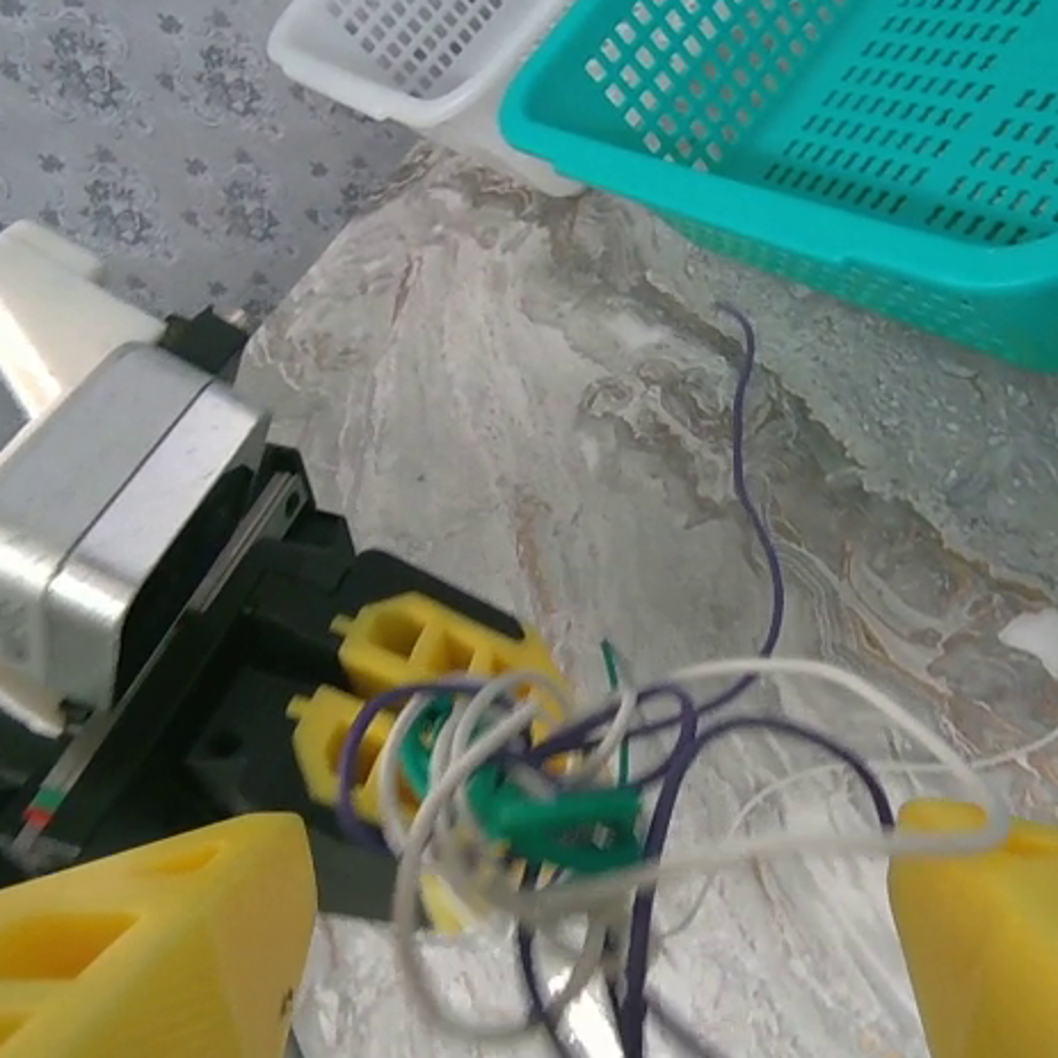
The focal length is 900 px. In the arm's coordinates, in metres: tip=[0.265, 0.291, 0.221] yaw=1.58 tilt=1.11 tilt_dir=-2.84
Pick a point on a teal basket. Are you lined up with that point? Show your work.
Teal basket: pixel (954, 99)
Where the gripper would land, going straight down: (974, 994)
Gap right in the image ≈ 0.074 m (as if seen from straight overhead; perspective puts the point's pixel left of the landing spot)
Gap up in the image ≈ 0.328 m
Image right, in the arm's axes = (cos(yaw), sin(yaw)) = (cos(1.58), sin(1.58)) = (-0.009, 1.000)
Image up, in the arm's axes = (-sin(yaw), cos(yaw)) = (-1.000, -0.009)
Move = gap right × image right + gap up × image up = 0.074 × (-0.009, 1.000) + 0.328 × (-1.000, -0.009) = (-0.329, 0.071) m
Target = tip + move = (0.265, 0.291) + (-0.329, 0.071) = (-0.064, 0.362) m
Distance to move = √((-0.329)² + 0.071²) = 0.337 m
Lined up (within 0.02 m)? 0.337 ≥ 0.02, so no
